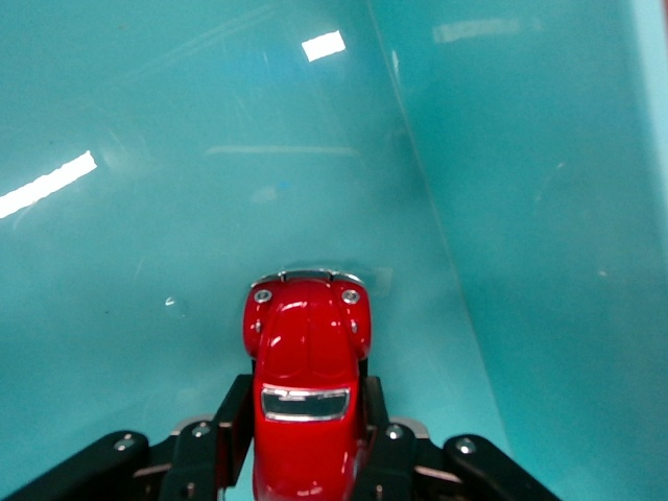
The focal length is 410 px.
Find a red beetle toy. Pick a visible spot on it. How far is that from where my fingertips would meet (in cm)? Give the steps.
Where the fingertips would meet: at (309, 399), depth ≈ 16.4 cm
Red beetle toy: at (307, 318), depth ≈ 13.4 cm
Ahead = object depth - fingertip depth = 13.4 - 16.4 = -3.0 cm
Right of the fingertips ≈ 0.1 cm
Down from the fingertips ≈ -3.8 cm
Distance = sqrt(ahead^2 + right^2 + down^2) = sqrt((-3.0)^2 + 0.1^2 + (-3.8)^2) = 4.8 cm
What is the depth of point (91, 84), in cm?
13.8
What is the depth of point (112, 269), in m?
0.151
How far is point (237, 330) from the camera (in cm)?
16.0
